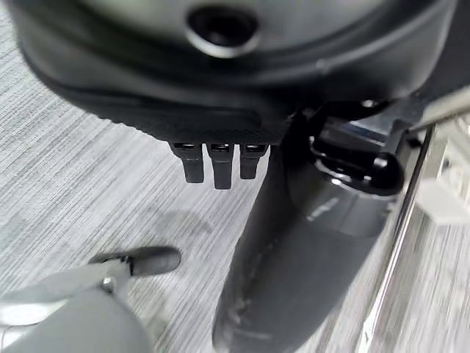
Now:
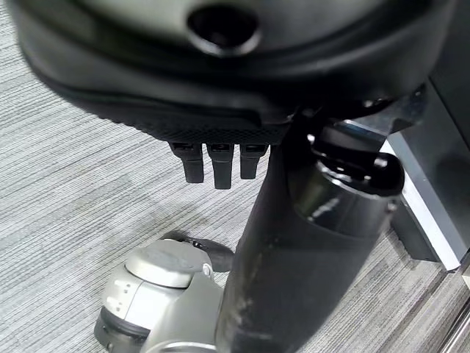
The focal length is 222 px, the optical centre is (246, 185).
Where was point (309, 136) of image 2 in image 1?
moved
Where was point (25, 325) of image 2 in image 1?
out of view
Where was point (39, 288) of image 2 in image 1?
out of view
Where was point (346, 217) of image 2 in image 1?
on the gripper
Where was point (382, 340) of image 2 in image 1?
hidden
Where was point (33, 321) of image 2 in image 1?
out of view
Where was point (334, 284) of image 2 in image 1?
on the gripper
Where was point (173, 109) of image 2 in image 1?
on the gripper
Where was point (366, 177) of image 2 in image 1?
on the gripper
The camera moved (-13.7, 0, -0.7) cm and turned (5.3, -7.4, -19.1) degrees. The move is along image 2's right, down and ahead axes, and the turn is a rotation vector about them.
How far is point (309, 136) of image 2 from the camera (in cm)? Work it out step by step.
In image 1: it moved, so can't triangulate
Estimated depth ≈ 7.3 cm
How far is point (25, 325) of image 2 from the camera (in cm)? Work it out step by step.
In image 1: out of view, so can't triangulate
Estimated depth ≈ 46.5 cm
